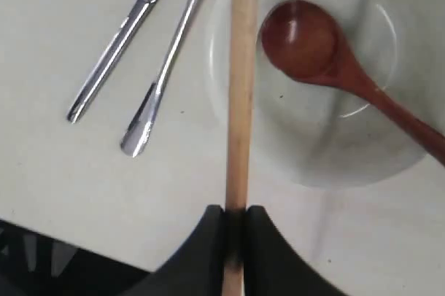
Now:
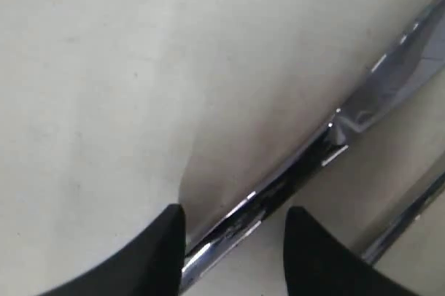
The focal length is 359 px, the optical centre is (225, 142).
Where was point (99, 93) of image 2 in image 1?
[34, 11]
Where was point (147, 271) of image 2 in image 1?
on the gripper
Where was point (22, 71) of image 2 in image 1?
[5, 6]
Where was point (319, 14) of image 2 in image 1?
out of view
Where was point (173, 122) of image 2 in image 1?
[64, 20]
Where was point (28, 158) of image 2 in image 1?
[11, 47]
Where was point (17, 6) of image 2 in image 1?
out of view
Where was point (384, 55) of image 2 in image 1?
out of view
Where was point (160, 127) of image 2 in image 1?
[59, 23]
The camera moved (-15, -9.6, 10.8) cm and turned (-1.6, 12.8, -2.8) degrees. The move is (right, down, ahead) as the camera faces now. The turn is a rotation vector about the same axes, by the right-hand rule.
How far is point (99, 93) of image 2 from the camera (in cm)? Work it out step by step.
Same point in image 1: (34, 11)
Lens distortion: small
Corrected for the turn = (34, 11) rotated by (1.6, -12.8, 2.8) degrees = (-80, -36)
Shift in x = -80 - 99 = -179 px
Pixels from centre = -80 - 225 = -305 px
Depth = (focal length * move right - pixels from centre * move ahead) / shift = (359 * (-15) - (-305) * 10.8) / (-179) = (-5385 - (-3294)) / (-179) = -2091 / (-179) = 11.7 cm
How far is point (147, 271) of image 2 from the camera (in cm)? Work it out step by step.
Same point in image 1: it moves with the camera, so can't triangulate
Estimated depth ~ 7.5 cm
